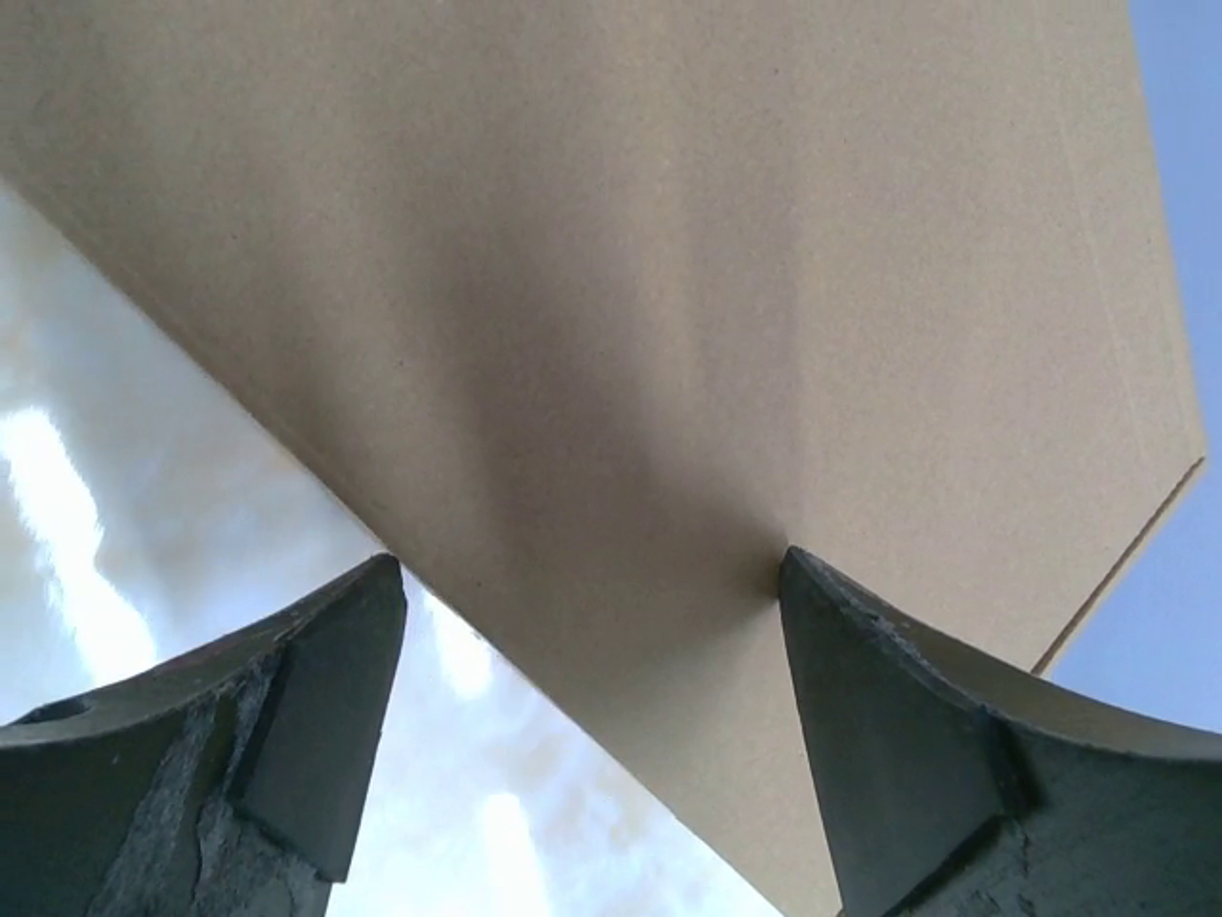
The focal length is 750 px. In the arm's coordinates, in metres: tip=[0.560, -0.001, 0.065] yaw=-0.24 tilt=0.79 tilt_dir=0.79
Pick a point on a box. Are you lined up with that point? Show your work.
Box: pixel (631, 251)
Spot straight below the gripper: (592, 566)
Offset right in the picture ≈ 0.008 m
Offset up in the picture ≈ 0.061 m
Picture right, in the arm's axes = (cos(yaw), sin(yaw)) = (cos(-0.24), sin(-0.24)) = (0.971, -0.238)
Picture up, in the arm's axes = (-sin(yaw), cos(yaw)) = (0.238, 0.971)
Move = offset right * picture right + offset up * picture up = 0.008 * (0.971, -0.238) + 0.061 * (0.238, 0.971) = (0.022, 0.057) m
Goal = tip + move = (0.560, -0.001) + (0.022, 0.057) = (0.582, 0.056) m
Distance to move = sqrt(0.022^2 + 0.057^2) = 0.061 m
Lined up (within 0.02 m)? 0.061 >= 0.02, so no
